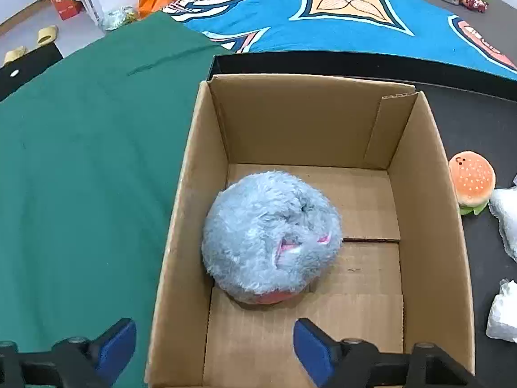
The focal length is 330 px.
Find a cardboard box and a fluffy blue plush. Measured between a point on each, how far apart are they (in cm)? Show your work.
Cardboard box: at (439, 214), depth ≈ 16.1 cm
Fluffy blue plush: at (271, 237), depth ≈ 17.5 cm
Offset in the image plane ≈ 10.1 cm
Depth offset = 17.5 − 16.1 = 1.4 cm
Total distance = √(offset in the image plane² + depth offset²) = √(10.1² + 1.4²) = 10.2 cm
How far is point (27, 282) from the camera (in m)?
0.297
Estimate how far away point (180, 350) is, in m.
0.172
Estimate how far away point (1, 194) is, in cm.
36.2
